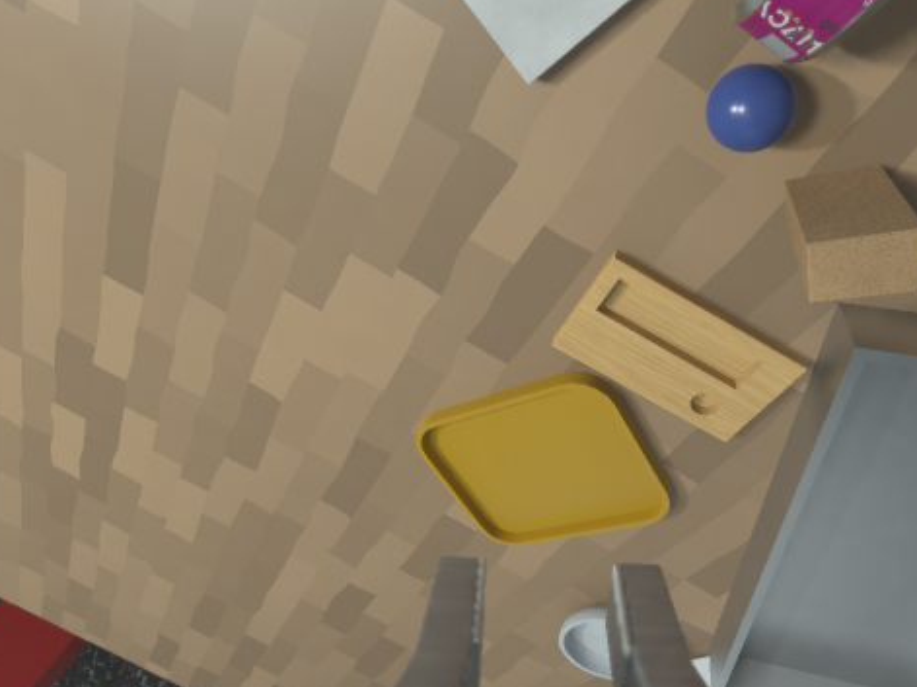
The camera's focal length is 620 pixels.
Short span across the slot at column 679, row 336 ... 1.1 in
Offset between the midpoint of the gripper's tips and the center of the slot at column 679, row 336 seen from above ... 3.7 in
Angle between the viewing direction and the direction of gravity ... 41°
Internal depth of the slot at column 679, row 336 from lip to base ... 0.4 in
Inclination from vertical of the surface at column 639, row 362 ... 90°
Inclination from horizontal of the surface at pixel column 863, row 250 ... 0°
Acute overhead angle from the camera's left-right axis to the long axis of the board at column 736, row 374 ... 24°
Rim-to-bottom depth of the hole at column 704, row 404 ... 0.3 in
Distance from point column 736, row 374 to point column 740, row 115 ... 7.0 in
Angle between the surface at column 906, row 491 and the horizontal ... 0°
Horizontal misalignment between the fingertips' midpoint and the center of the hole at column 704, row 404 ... 5.9 in
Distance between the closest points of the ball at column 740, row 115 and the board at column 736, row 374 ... 3.4 in
